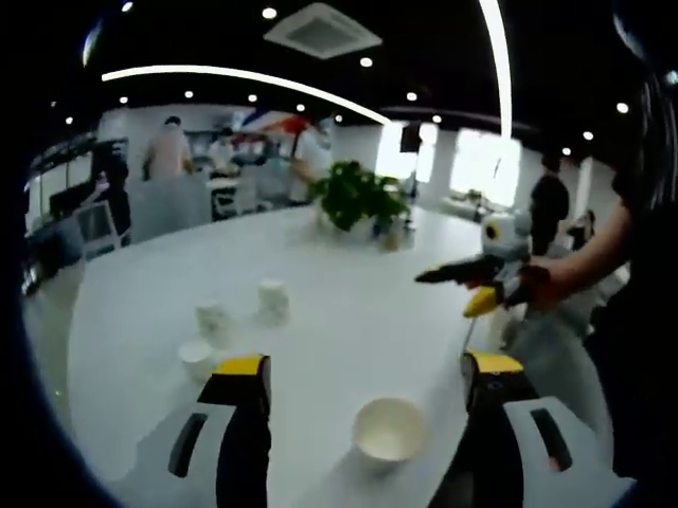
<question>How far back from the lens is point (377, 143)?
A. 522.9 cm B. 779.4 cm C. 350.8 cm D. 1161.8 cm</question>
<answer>A</answer>
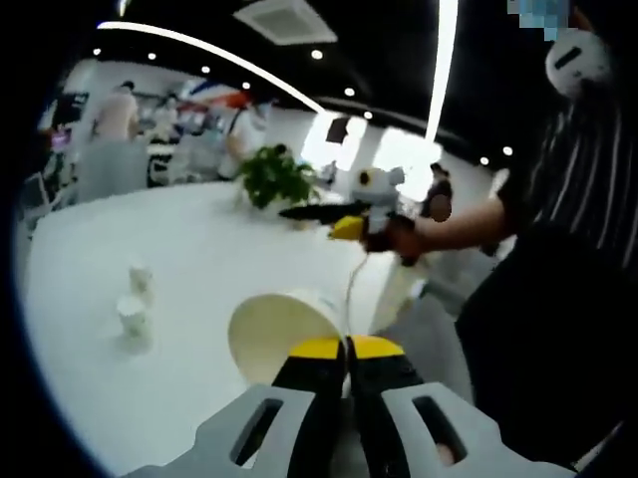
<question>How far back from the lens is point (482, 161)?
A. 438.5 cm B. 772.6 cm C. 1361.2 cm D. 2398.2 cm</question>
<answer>A</answer>
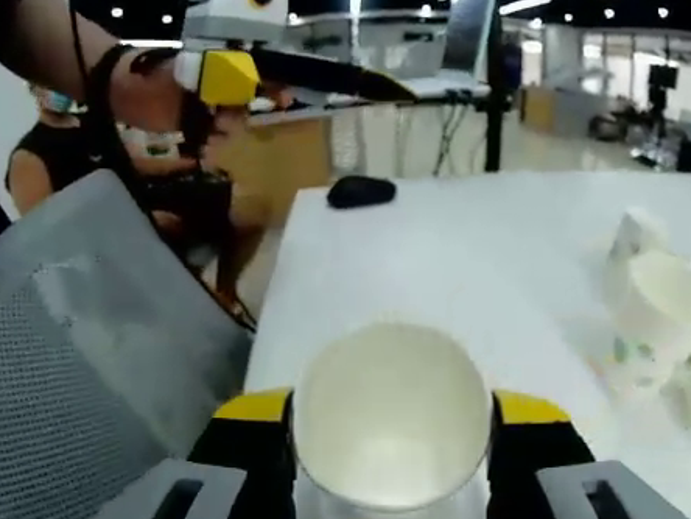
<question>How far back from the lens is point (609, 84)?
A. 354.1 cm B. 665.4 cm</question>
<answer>A</answer>
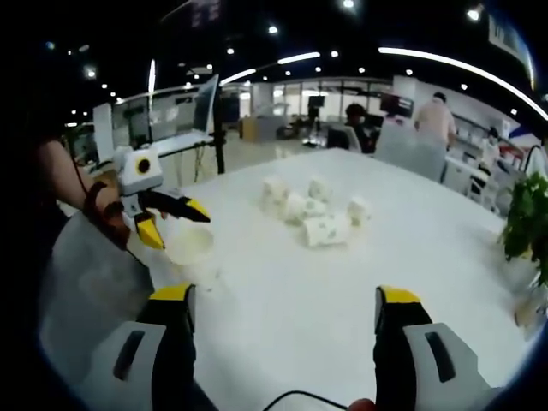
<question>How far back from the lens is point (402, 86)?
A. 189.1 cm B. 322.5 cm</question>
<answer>B</answer>
